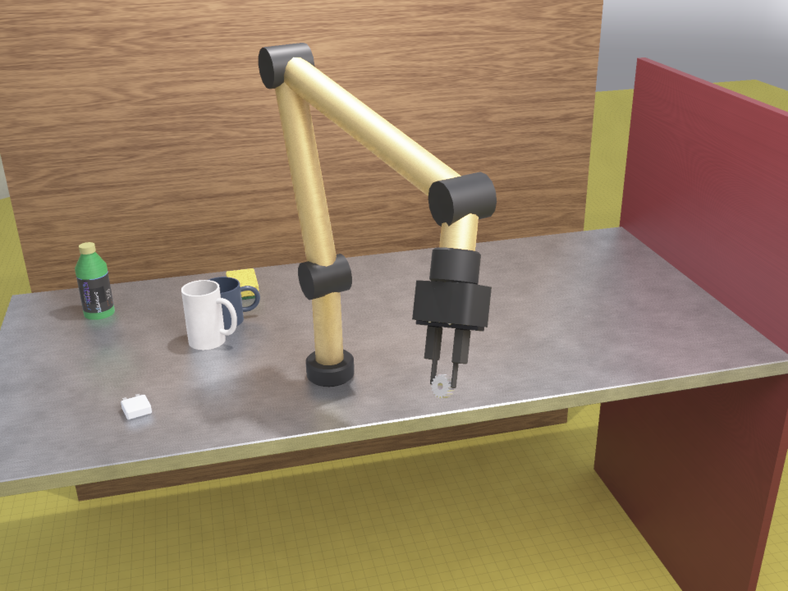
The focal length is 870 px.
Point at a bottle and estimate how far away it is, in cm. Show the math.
Position in the image: (93, 284)
Edge pixels: (86, 243), (100, 319)
Apparent span = √((100 - 86)² + (319 - 243)²) = 77 px
True span ≈ 15.7 cm
Depth = focal length · true span / apparent span = 870 · 15.7 / 77 = 177.4 cm
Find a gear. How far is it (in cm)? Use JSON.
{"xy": [438, 386], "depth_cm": 117.6}
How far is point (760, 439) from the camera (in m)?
1.68
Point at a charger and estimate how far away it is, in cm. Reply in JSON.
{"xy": [135, 406], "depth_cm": 142.2}
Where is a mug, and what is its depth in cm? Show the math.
Position in the image: (205, 314)
Edge pixels: (205, 280), (215, 347)
Apparent span = √((215 - 205)² + (347 - 280)²) = 68 px
True span ≈ 12.9 cm
Depth = focal length · true span / apparent span = 870 · 12.9 / 68 = 165.0 cm
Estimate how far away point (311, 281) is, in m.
1.41
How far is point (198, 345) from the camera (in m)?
1.62
